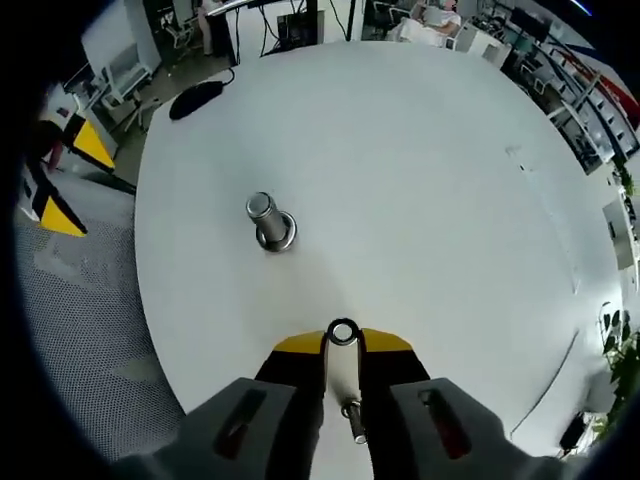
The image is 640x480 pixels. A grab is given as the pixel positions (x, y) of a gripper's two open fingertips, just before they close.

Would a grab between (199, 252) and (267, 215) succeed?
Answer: No

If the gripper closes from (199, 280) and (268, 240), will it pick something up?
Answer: No

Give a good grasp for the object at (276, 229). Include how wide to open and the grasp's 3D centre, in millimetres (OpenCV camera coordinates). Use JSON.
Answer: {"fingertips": [[247, 238], [293, 208]], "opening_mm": 42, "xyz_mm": [-49, -12, 157]}

